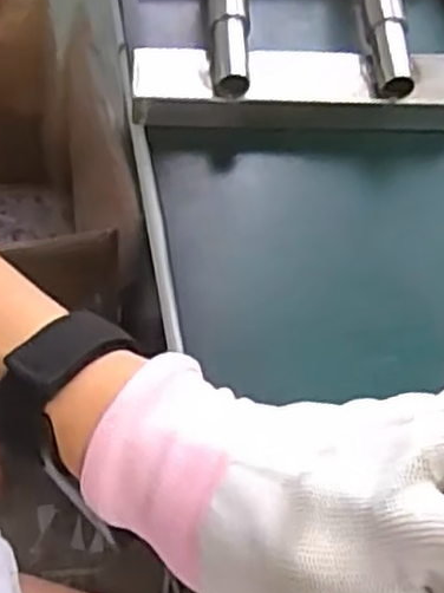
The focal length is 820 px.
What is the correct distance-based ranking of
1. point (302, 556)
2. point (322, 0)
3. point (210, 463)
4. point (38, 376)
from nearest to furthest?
point (302, 556), point (210, 463), point (38, 376), point (322, 0)

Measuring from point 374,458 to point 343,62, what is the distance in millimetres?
333

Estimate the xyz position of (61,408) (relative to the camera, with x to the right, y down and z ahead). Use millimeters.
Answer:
(-53, 37, 269)

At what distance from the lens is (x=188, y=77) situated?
1.551 ft

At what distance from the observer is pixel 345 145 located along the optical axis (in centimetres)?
49.9

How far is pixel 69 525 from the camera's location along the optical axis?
107.5cm

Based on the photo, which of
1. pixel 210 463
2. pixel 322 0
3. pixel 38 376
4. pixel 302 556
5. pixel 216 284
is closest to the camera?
pixel 302 556

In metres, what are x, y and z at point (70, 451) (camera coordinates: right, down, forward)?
(-0.051, 0.052, 0.272)

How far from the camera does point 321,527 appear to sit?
198 millimetres

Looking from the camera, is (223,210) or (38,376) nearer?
(38,376)

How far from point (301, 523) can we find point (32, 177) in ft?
3.052

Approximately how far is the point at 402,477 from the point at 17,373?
135mm

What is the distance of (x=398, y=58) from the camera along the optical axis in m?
0.481

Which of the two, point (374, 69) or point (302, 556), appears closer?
point (302, 556)

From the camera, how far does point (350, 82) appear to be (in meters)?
0.482

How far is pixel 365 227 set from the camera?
478 mm

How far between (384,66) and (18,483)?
2.588 feet

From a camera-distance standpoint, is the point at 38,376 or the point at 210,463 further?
the point at 38,376

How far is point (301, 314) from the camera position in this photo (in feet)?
1.562

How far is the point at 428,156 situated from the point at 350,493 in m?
0.337

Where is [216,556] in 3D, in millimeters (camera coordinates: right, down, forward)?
(-2, 71, 221)

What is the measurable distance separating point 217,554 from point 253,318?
0.263 m

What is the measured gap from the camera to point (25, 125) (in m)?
1.035
